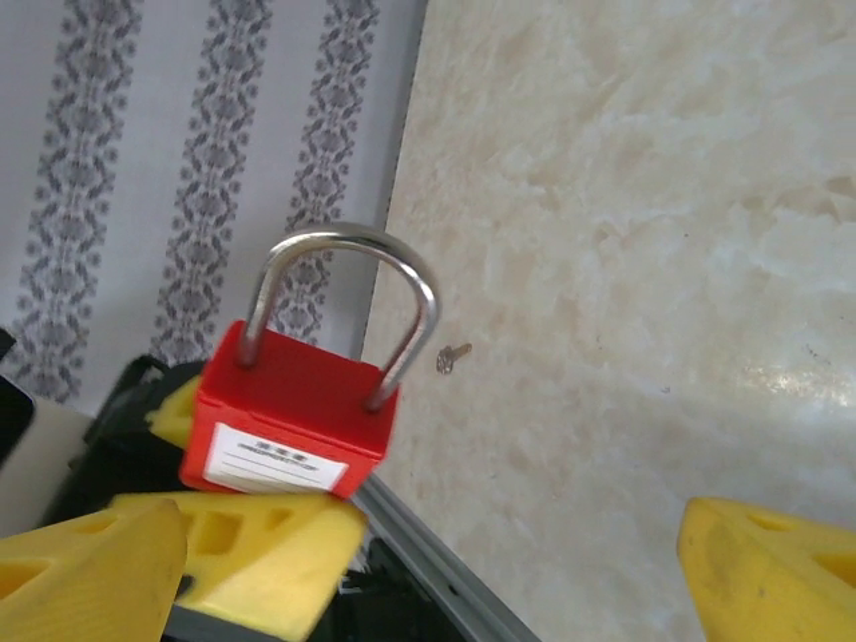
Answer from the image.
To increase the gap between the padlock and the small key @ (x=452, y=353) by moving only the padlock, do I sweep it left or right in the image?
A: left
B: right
A

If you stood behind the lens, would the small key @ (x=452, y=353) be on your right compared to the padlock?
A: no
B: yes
B

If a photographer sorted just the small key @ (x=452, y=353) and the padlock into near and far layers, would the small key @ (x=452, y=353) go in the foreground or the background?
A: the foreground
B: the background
B

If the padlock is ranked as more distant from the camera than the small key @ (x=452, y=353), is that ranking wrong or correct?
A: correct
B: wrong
B

